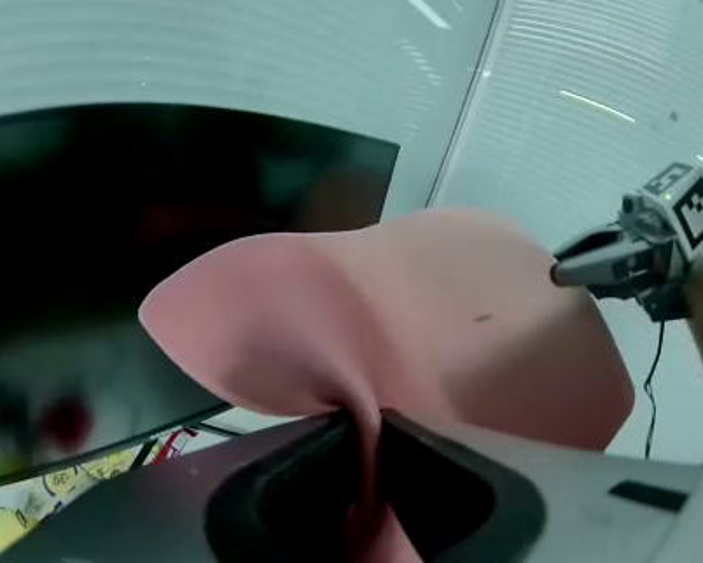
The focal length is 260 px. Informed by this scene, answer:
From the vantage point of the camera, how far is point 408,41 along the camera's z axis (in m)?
0.40

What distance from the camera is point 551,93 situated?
46.2 cm

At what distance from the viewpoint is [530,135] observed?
0.53 meters

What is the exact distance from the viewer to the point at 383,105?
45.7 cm

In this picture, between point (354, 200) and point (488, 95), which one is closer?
point (354, 200)

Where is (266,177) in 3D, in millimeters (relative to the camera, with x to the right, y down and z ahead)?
(-76, -93, 222)

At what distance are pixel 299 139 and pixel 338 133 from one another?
0.04 m

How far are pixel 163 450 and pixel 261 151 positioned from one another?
17.98 inches

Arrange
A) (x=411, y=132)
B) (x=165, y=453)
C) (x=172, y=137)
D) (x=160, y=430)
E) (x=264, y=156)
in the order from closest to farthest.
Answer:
(x=172, y=137), (x=264, y=156), (x=160, y=430), (x=165, y=453), (x=411, y=132)

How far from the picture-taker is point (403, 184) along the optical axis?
25.01 inches

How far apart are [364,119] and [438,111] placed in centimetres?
24.5

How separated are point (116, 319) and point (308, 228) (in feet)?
0.67

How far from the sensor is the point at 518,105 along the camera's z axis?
0.53m

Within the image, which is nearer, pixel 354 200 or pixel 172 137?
pixel 172 137

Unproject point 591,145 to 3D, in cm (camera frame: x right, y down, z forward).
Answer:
(55.1, -31.5, 43.7)

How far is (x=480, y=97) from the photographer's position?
58.6cm

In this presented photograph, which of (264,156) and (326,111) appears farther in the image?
(326,111)

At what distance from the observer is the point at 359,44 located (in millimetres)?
349

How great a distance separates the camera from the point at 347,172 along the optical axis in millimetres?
276

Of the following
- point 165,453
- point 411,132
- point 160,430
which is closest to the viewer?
point 160,430

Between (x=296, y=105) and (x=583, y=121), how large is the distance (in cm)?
63.4

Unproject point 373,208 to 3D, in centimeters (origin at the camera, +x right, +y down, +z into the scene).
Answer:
(2.8, -9.3, 32.8)

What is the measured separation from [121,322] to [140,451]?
0.28 meters
